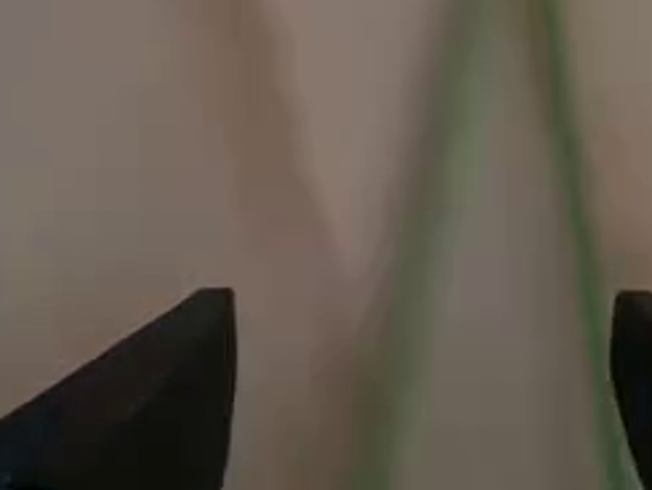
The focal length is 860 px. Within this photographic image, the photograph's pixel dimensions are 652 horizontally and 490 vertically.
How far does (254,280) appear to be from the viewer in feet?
0.47

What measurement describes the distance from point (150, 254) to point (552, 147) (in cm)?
7.6

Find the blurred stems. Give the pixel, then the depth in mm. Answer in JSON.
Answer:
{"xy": [437, 233], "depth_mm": 151}

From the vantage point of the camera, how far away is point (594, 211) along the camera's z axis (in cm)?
16.0

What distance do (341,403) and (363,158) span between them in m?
0.04

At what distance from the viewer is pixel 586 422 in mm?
155

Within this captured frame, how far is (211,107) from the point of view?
143 millimetres

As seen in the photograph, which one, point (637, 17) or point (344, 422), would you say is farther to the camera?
point (637, 17)

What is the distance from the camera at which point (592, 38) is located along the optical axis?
0.541ft

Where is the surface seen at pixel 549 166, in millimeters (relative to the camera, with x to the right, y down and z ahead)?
(42, -15, 159)

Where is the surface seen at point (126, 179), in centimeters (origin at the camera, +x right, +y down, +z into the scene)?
(-3.2, -1.1, 13.8)

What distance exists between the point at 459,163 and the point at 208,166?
4.5cm

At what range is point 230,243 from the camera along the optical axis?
14.1cm

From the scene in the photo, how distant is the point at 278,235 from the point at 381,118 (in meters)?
0.03

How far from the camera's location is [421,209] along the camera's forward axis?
151mm

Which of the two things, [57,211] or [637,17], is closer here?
[57,211]

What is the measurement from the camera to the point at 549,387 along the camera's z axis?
6.05 inches

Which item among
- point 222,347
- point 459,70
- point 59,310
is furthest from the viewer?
point 459,70
